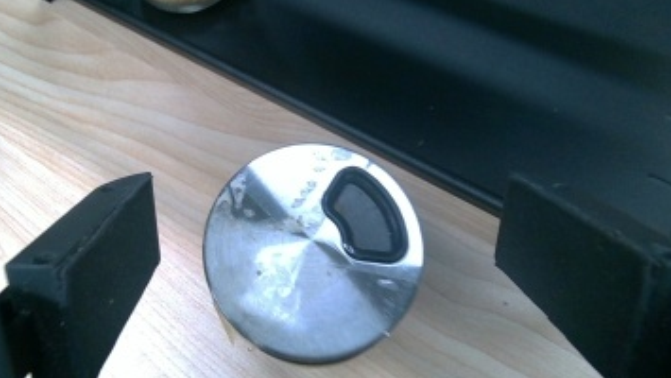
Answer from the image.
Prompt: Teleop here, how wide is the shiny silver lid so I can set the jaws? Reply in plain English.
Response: Looks like 0.056 m.

